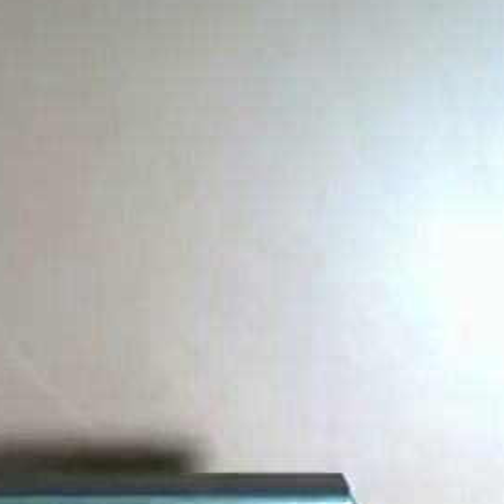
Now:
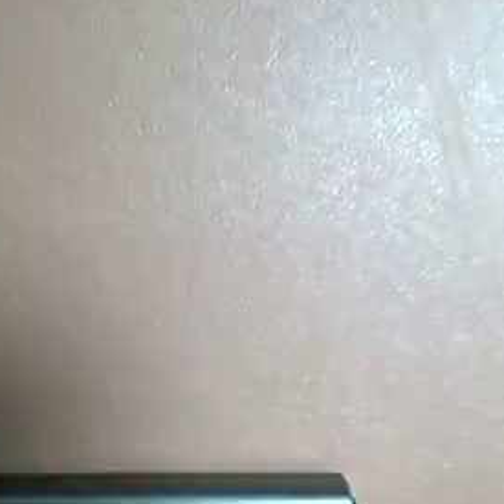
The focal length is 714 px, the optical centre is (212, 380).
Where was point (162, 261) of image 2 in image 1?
[393, 448]
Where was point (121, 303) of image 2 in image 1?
[361, 474]
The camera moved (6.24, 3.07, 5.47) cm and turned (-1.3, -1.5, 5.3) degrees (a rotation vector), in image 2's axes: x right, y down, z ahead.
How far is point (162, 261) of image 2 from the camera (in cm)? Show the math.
Match in image 1: (393, 448)
Lens distortion: small
Without the rotation = (393, 448) rotated by (1.3, 1.5, -5.3) degrees = (417, 414)
Disparity in x = 417 - 162 = 255 px
Pixels from centre = 417 - 212 = 205 px
Depth = (focal length · move right - pixels from centre · move ahead) / disparity = (714 · 6.24 - 205 · 5.47) / 255 = (4455.36 - 1121.35) / 255 = 3334.01 / 255 = 13.1 cm
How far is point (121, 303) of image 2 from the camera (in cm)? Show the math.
Match in image 1: (361, 474)
Lens distortion: small
Without the rotation = (361, 474) rotated by (1.3, 1.5, -5.3) degrees = (388, 443)
Disparity in x = 388 - 121 = 267 px
Pixels from centre = 388 - 212 = 176 px
Depth = (focal length · move right - pixels from centre · move ahead) / disparity = (714 · 6.24 - 176 · 5.47) / 267 = (4455.36 - 962.72) / 267 = 3492.64 / 267 = 13.1 cm
